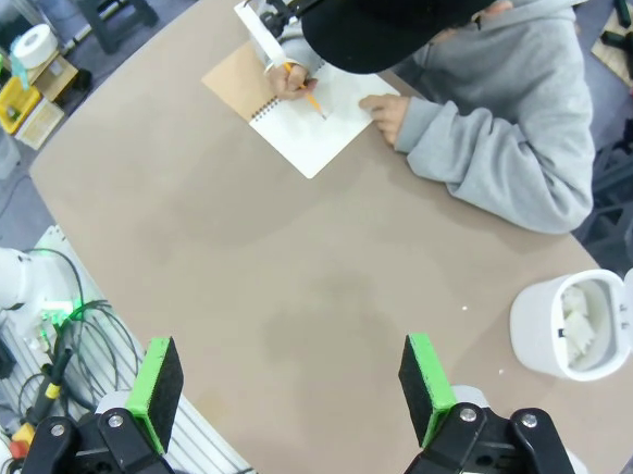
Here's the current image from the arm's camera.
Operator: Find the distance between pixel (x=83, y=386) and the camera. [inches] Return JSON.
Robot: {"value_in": 27.0}
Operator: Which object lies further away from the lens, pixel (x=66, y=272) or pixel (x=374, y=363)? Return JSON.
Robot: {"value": "pixel (x=66, y=272)"}
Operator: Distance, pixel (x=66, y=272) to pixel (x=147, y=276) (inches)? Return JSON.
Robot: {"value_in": 11.6}
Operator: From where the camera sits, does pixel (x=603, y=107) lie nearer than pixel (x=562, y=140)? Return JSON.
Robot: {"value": false}
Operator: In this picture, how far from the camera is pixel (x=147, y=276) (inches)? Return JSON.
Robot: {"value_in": 22.8}
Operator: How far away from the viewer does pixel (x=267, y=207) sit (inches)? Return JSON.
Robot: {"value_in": 23.1}
